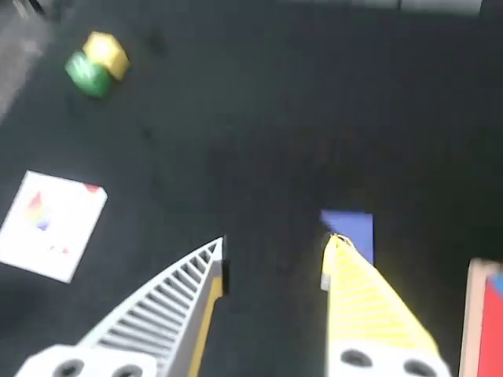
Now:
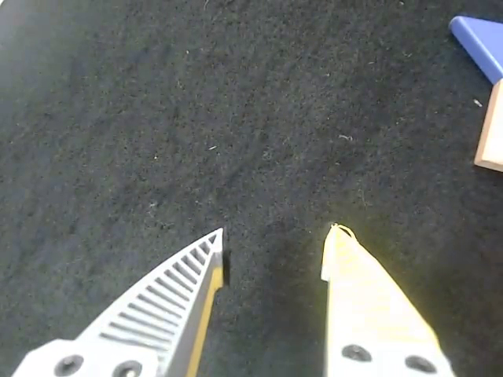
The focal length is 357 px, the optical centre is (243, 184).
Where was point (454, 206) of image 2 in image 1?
hidden
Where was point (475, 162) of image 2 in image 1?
hidden
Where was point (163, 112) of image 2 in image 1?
hidden
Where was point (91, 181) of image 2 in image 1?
hidden
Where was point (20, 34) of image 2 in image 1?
[112, 240]
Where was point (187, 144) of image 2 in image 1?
hidden
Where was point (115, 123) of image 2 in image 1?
hidden
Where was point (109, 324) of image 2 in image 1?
on the gripper
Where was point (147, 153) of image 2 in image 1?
hidden
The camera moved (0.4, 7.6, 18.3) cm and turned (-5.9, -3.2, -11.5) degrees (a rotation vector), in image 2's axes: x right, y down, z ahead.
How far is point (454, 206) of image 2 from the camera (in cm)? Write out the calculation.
In image 1: hidden, so can't triangulate
Depth by eye ≈ 14.0 cm
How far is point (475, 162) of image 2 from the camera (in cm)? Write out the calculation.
In image 1: hidden, so can't triangulate
Depth by eye ≈ 14.0 cm
